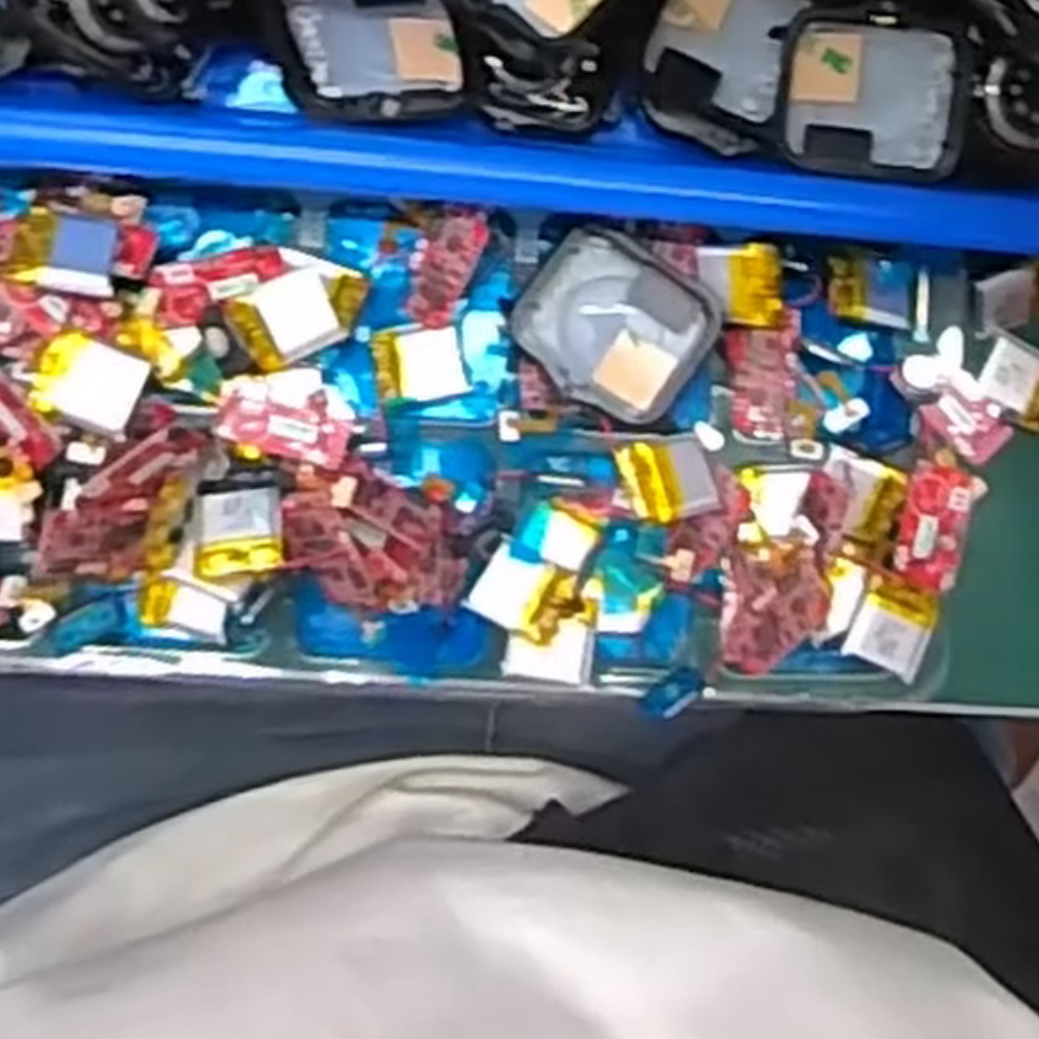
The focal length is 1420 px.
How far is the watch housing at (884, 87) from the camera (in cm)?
32.0
